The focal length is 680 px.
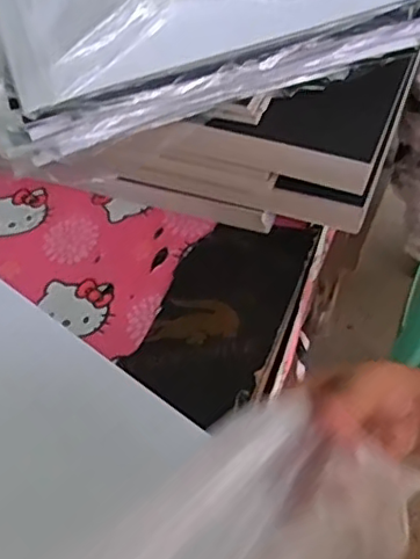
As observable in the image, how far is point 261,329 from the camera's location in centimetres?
69.2

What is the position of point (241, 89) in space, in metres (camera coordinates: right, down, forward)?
(0.029, -0.171, 0.617)

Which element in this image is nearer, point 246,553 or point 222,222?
point 246,553

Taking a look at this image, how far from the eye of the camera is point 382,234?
1871 mm

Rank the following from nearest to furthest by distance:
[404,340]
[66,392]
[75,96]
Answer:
[75,96], [66,392], [404,340]

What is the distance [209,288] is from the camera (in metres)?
0.738

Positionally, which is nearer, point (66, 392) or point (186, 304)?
point (66, 392)

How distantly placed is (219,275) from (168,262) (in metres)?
0.059

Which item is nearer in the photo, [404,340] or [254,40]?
[254,40]

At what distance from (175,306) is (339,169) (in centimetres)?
22.0

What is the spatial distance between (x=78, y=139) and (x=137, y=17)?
5.11 inches

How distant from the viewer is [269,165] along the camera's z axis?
0.675 meters

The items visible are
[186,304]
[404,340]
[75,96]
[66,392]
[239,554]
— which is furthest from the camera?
[404,340]

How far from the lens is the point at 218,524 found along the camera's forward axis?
32.7 cm

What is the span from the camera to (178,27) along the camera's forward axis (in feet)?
1.992

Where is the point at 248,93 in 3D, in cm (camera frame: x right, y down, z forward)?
(3.5, -17.1, 62.6)

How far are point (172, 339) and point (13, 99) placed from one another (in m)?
0.274

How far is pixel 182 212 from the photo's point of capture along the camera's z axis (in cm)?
79.2

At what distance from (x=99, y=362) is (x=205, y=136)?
247 millimetres

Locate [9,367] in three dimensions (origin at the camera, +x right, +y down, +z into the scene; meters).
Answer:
(-0.198, 0.086, 0.677)

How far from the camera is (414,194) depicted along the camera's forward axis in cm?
108.4

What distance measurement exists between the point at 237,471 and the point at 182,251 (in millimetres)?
452

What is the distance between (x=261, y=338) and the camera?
0.686 meters
